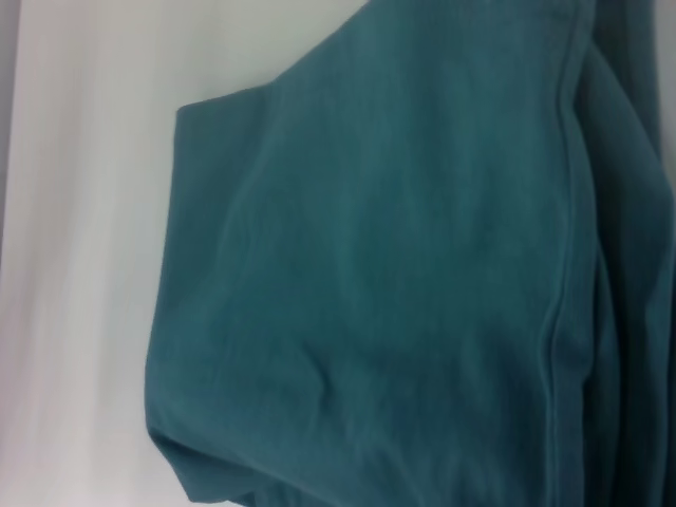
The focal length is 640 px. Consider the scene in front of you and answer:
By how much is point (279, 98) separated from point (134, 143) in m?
0.180

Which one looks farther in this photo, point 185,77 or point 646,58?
point 185,77

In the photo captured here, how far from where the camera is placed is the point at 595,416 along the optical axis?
200 mm

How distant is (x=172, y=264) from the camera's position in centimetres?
39.1

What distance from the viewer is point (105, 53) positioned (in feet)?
1.729

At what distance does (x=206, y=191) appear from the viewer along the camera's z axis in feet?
1.255

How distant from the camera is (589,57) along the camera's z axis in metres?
0.216

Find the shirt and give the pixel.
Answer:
[401, 265]

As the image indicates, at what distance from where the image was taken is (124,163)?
490 millimetres

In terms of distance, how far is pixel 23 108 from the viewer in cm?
66.7

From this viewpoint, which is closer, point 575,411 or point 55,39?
point 575,411

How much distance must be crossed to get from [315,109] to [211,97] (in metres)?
0.111

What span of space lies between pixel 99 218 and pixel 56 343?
0.132 meters

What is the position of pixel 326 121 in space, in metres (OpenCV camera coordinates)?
(-0.008, -0.066, 0.313)

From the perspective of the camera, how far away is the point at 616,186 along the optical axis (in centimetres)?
20.3

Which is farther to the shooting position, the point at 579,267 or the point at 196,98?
the point at 196,98

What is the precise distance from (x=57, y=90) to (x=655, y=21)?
54.4 centimetres

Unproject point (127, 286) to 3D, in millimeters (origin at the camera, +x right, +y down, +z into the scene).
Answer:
(-160, 23, 475)
